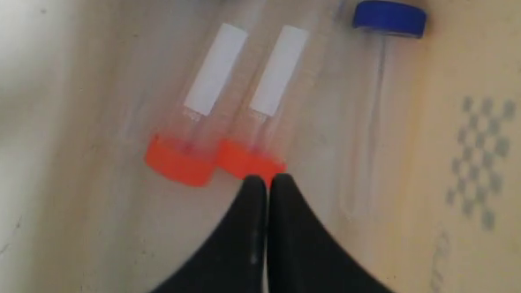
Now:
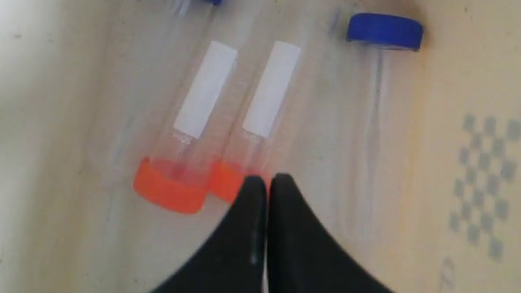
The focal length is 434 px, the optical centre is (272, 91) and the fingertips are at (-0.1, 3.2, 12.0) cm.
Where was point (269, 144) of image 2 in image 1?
[274, 123]
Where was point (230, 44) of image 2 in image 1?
[240, 27]
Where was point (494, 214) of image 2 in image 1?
[488, 187]
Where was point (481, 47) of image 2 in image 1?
[481, 32]
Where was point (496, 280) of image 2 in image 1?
[488, 249]
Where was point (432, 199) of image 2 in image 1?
[430, 176]
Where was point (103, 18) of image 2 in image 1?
out of view
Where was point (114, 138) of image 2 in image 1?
[127, 114]
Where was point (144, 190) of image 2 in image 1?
[154, 163]
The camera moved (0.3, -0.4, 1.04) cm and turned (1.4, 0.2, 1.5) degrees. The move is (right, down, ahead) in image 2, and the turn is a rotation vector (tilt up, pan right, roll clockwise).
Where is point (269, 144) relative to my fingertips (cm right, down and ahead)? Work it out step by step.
Match in image 1: (274, 123)
Lens distortion: small
Corrected for the turn = (274, 123) rotated by (-1.4, -0.2, -1.5) degrees = (273, 134)
Parallax in y = 134 - 144 = -10 px
Pixels from centre = 134 - 91 = 43 px
Depth = (focal length * move down - pixels from centre * move ahead) / parallax = (434 * (-0.4) - 43 * 1.04) / (-10) = (-173.6 - 44.72) / (-10) = -218.32 / (-10) = 21.8 cm
Right of the camera = (x - centre x) * depth / focal length = (269 - 272) * 21.8 / 434 = -0.2 cm
Down from the camera = (y - centre y) * depth / focal length = (144 - 91) * 21.8 / 434 = 2.7 cm
Offset = (right, down, depth) - fingertips = (-0.2, 2.7, 21.8) - (-0.1, 3.2, 12.0) = (-0.1, -0.5, 9.8) cm
If I closed now, would that point be between the fingertips? no
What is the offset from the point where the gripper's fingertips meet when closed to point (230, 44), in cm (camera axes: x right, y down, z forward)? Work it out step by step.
Match in image 1: (240, 27)
Lens distortion: small
Corrected for the turn = (240, 27) rotated by (-1.4, -0.2, -1.5) degrees = (237, 39)
Parallax in x = 237 - 230 = 7 px, too small to triangulate
Estimated depth ≈ 22.4 cm
Right of the camera = (x - centre x) * depth / focal length = (230 - 272) * 22.4 / 434 = -2.2 cm
Down from the camera = (y - centre y) * depth / focal length = (44 - 91) * 22.4 / 434 = -2.4 cm
Offset = (right, down, depth) - fingertips = (-2.2, -2.4, 22.4) - (-0.1, 3.2, 12.0) = (-2.1, -5.6, 10.4) cm
If I closed now, would that point be between the fingertips? no
